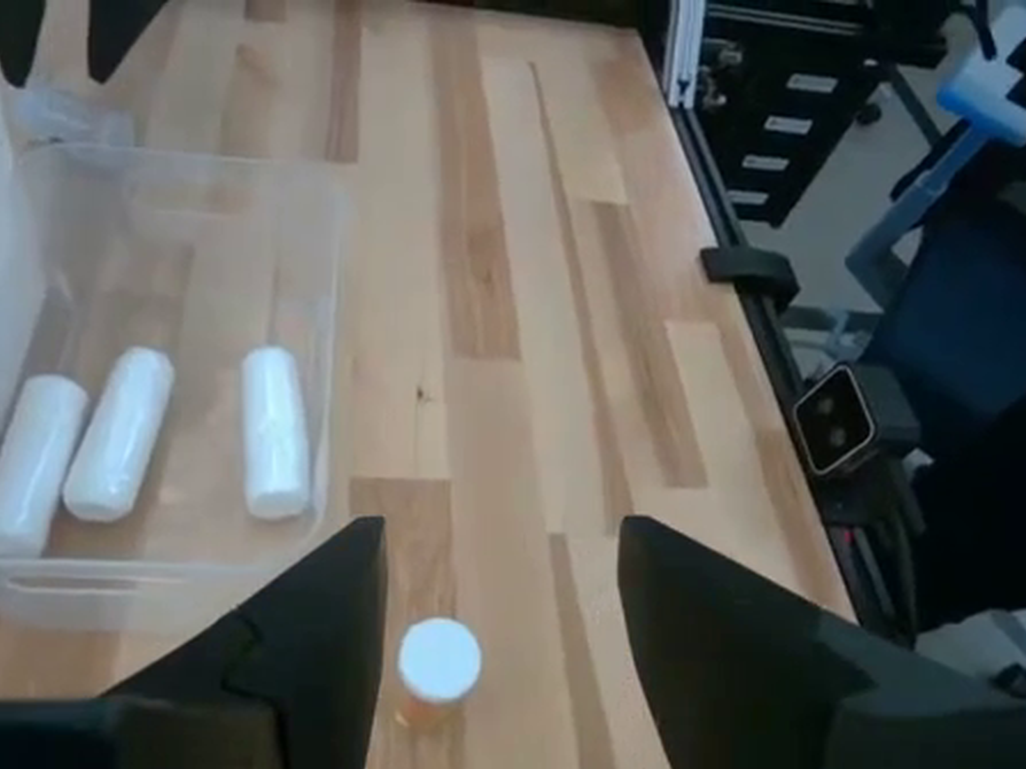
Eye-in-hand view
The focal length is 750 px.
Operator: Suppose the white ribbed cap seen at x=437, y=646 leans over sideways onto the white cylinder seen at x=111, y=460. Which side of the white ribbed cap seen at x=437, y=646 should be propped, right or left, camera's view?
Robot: left
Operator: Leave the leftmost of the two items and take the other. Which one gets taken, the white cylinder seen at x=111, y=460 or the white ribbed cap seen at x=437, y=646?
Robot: the white ribbed cap
